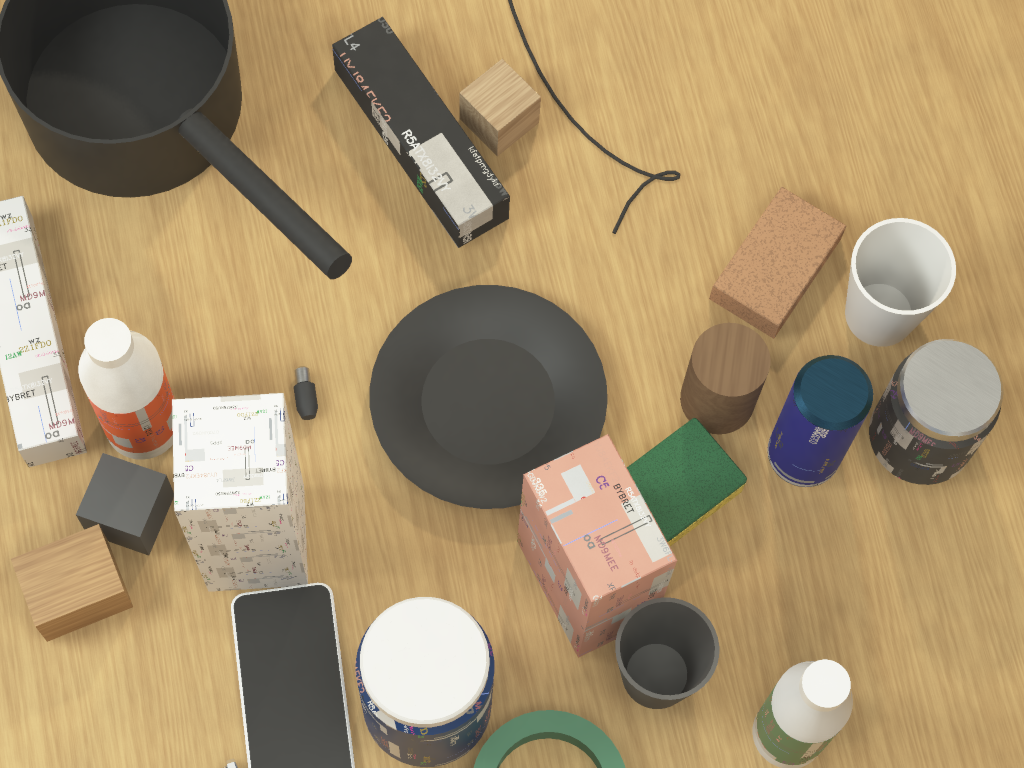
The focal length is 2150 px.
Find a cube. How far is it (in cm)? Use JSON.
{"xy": [126, 503], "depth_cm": 147.0}
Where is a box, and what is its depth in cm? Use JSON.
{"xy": [421, 132], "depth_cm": 157.8}
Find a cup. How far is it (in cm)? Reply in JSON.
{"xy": [665, 652], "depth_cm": 148.8}
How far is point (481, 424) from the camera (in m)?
1.542
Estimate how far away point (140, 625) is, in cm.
148.9
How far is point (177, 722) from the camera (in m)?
1.467
